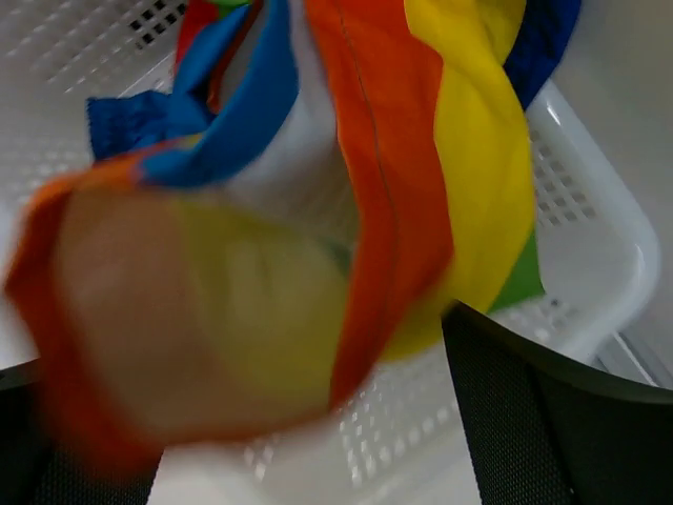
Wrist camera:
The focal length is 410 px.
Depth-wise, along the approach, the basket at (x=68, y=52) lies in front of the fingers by 17.2 cm.
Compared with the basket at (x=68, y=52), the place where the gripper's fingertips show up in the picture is lower.
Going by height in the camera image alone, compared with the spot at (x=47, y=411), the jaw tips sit higher.
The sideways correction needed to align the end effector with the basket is 15.9 cm to the left.
